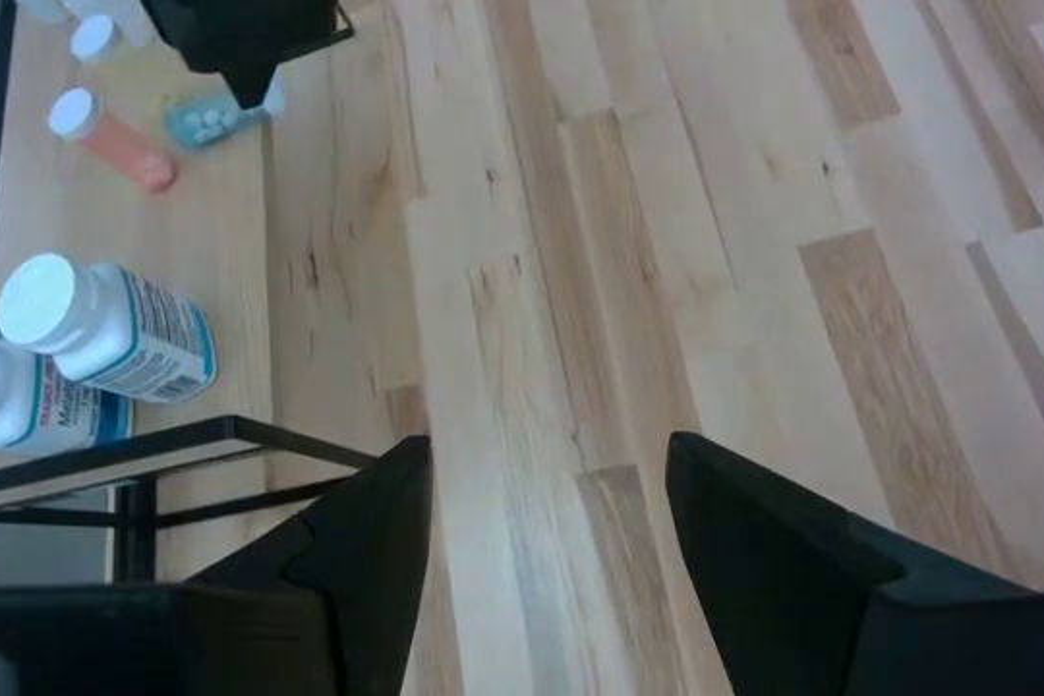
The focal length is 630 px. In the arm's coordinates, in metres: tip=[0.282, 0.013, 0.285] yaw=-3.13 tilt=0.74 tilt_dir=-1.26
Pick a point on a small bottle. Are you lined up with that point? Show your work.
Small bottle: pixel (84, 122)
Spot straight below the gripper: (638, 547)
Error right in the image ≈ -0.243 m
Error up in the image ≈ 0.196 m
Image right, in the arm's axes = (cos(yaw), sin(yaw)) = (cos(-3.13), sin(-3.13)) = (-1.000, -0.012)
Image up, in the arm's axes = (-sin(yaw), cos(yaw)) = (0.012, -1.000)
Move = error right · image right + error up · image up = -0.243 · (-1.000, -0.012) + 0.196 · (0.012, -1.000) = (0.245, -0.193) m
Target = tip + move = (0.282, 0.013) + (0.245, -0.193) = (0.527, -0.180) m
Distance to move = √(0.245² + (-0.193)²) = 0.312 m
Lined up (within 0.02 m)? 0.312 ≥ 0.02, so no
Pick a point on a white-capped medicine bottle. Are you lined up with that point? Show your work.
White-capped medicine bottle: pixel (122, 331)
Spot straight below the gripper: (638, 547)
Error right in the image ≈ -0.195 m
Error up in the image ≈ 0.080 m
Image right, in the arm's axes = (cos(yaw), sin(yaw)) = (cos(-3.13), sin(-3.13)) = (-1.000, -0.012)
Image up, in the arm's axes = (-sin(yaw), cos(yaw)) = (0.012, -1.000)
Move = error right · image right + error up · image up = -0.195 · (-1.000, -0.012) + 0.080 · (0.012, -1.000) = (0.196, -0.078) m
Target = tip + move = (0.282, 0.013) + (0.196, -0.078) = (0.478, -0.065) m
Distance to move = √(0.196² + (-0.078)²) = 0.211 m
Lined up (within 0.02 m)? 0.211 ≥ 0.02, so no
